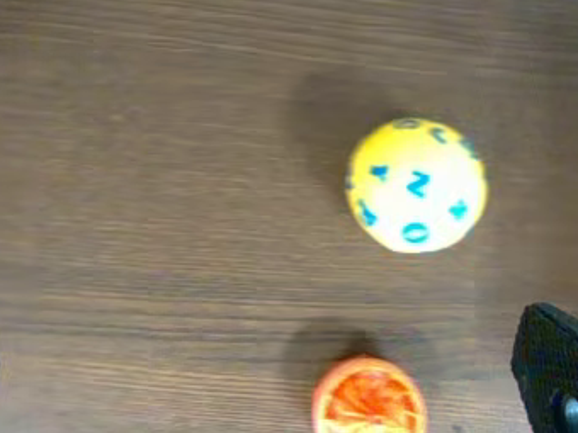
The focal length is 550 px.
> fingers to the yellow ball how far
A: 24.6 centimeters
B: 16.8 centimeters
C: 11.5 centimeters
B
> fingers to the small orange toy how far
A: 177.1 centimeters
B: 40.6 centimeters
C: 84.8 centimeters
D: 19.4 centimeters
D
